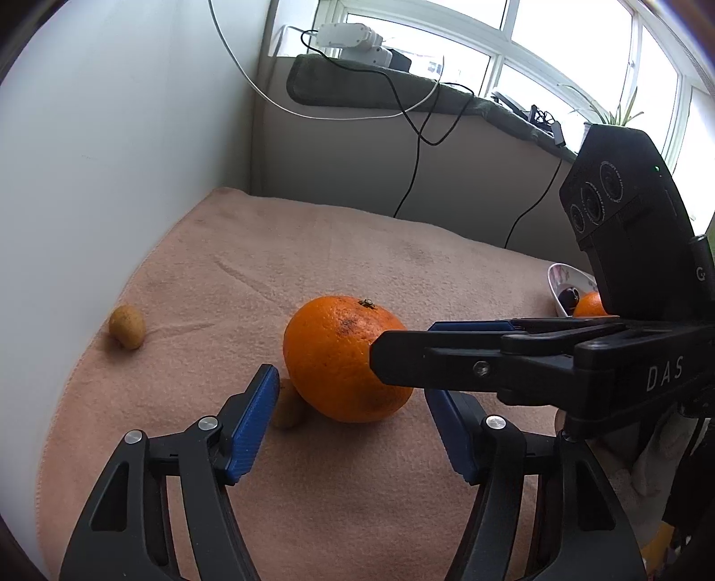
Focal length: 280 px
At what distance from the camera does the spot at pixel (241,365) appear?
Answer:
15.7 centimetres.
Let me check the distance from the spot at pixel (224,364) to the spot at pixel (288,354).
Answer:
6.0 centimetres.
How far away does the spot at pixel (316,205) sit from the point where this was shot?
Answer:
31.8 centimetres.
Find the depth of the spot at pixel (536,116).
Answer:
40.8 centimetres.
The spot at pixel (400,380) — depth?
Answer:
8.7 centimetres.
Of the spot at pixel (289,256) and the spot at pixel (224,364), which has the smaller depth?
Answer:
The spot at pixel (224,364).
How far apart, point to point, are the spot at pixel (316,205) and the spot at pixel (241,365)?
Answer:
22.3 centimetres.
i need the depth for the spot at pixel (288,354)
Answer:
12.4 centimetres.
